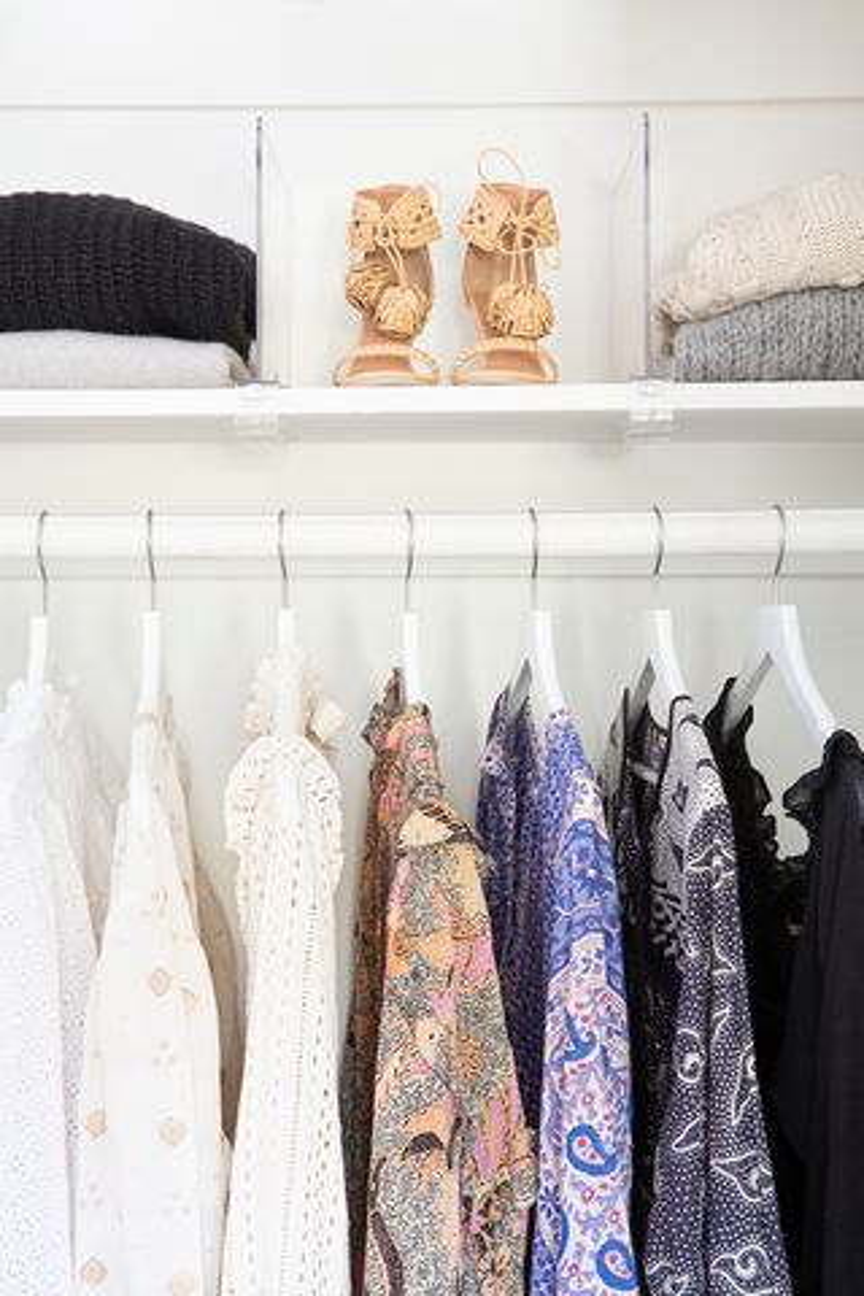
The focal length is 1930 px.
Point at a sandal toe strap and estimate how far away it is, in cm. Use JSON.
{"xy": [390, 352], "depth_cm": 167.3}
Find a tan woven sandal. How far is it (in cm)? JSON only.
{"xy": [508, 282], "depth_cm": 170.1}
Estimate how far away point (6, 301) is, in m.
1.628
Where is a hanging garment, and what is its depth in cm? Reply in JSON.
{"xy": [376, 873], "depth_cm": 167.3}
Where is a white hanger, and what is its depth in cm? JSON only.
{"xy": [784, 657], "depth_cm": 160.0}
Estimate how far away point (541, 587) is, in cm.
188.4
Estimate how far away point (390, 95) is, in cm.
184.7
